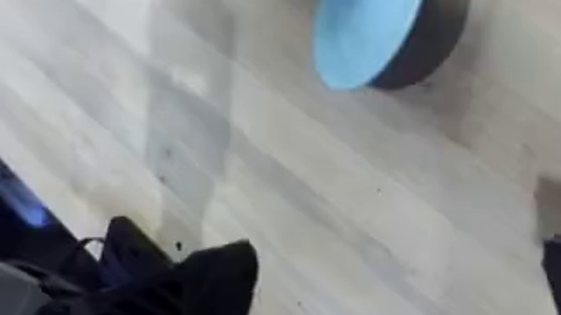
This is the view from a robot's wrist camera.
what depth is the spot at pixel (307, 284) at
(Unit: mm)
Roughly 484 mm.

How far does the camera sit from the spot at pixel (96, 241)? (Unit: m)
Approximately 0.648 m.

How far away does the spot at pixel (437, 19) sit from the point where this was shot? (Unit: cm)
I'd estimate 39.1 cm.

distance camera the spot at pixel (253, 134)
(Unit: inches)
20.0 in, roughly.

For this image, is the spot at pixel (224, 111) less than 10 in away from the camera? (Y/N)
N

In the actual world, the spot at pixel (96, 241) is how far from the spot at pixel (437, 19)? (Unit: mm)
I get 410 mm.

